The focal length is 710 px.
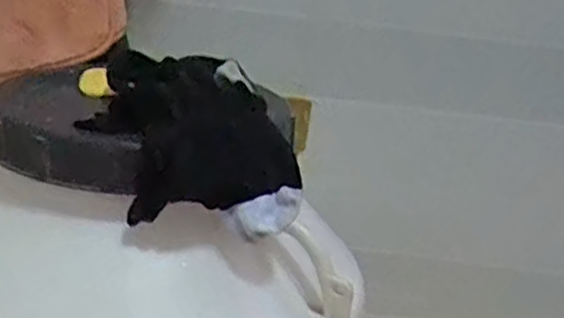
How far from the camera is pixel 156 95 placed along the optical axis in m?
0.555

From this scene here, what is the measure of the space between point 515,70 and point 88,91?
47.1cm

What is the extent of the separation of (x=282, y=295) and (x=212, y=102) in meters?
0.189

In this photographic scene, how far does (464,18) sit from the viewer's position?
0.766 m

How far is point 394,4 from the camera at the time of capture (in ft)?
2.911

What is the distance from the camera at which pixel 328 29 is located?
0.941 meters

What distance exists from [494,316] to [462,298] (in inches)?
1.91

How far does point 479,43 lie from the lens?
782 millimetres

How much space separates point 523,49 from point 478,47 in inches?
2.70

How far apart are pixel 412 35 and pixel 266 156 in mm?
379

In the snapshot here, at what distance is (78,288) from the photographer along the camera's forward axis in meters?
0.543

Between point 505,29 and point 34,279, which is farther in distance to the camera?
point 505,29

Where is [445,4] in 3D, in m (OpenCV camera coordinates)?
(0.176, -0.167, 0.776)

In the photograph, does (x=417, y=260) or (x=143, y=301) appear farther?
(x=417, y=260)

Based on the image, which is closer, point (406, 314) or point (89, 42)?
point (89, 42)

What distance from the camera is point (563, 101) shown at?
81.8cm

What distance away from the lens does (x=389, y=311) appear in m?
1.020

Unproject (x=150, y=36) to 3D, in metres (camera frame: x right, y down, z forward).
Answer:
(-0.169, -0.157, 0.918)

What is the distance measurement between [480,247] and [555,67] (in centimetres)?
31.3

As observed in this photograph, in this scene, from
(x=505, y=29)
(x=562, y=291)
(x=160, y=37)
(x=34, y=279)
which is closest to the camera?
(x=34, y=279)

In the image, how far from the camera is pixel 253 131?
0.577 meters

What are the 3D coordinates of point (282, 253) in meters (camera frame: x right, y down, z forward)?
(0.000, 0.086, 0.648)

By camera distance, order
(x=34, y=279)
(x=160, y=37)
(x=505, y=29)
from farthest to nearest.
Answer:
(x=160, y=37) → (x=505, y=29) → (x=34, y=279)
